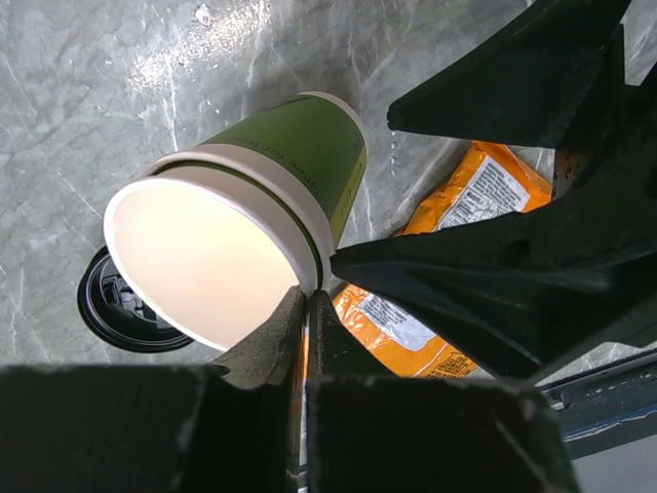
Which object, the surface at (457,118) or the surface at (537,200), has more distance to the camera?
the surface at (537,200)
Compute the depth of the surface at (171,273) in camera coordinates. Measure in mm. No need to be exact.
about 173 mm
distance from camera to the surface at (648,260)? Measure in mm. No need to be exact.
about 76 mm
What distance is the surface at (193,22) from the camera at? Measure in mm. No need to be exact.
about 230 mm
